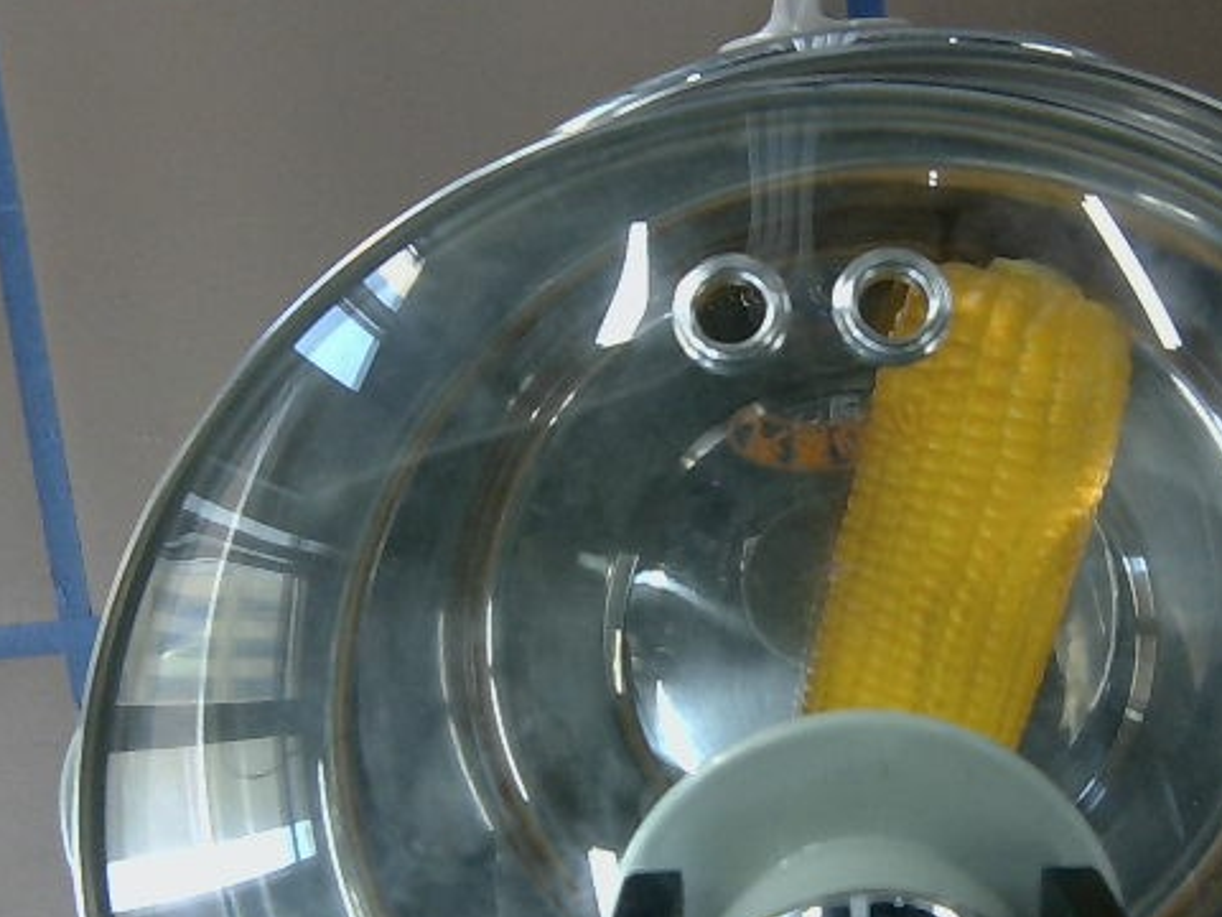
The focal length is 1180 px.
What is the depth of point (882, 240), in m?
0.224
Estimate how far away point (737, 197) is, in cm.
20.3
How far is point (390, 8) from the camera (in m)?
0.311
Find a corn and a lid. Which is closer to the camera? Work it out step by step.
Corn: pixel (989, 436), depth ≈ 22.7 cm
Lid: pixel (474, 569), depth ≈ 25.0 cm
Depths: 22.7 < 25.0
Closer: corn
